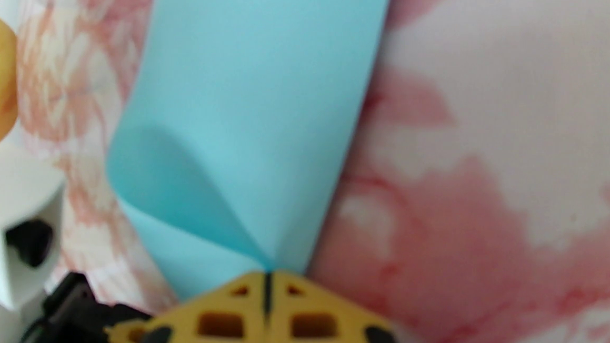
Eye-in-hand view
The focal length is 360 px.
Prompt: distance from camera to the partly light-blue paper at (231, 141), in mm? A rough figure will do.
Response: Its depth is about 95 millimeters.

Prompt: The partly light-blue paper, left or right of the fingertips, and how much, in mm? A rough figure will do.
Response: Probably 13 millimeters to the left.

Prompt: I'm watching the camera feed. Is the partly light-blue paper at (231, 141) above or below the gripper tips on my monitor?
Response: In the picture, the partly light-blue paper at (231, 141) is above the gripper tips.

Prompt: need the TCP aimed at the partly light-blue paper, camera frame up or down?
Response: In the picture, up.

